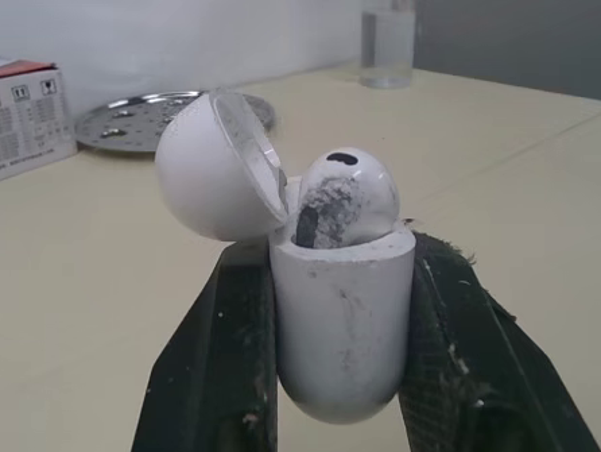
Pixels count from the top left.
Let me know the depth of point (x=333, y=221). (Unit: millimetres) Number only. 73
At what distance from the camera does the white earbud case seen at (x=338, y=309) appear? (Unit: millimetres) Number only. 71
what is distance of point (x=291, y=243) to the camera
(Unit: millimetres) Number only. 74
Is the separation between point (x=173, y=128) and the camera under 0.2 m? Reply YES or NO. YES
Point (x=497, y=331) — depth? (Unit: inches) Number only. 2.6
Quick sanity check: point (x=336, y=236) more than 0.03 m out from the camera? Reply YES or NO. YES
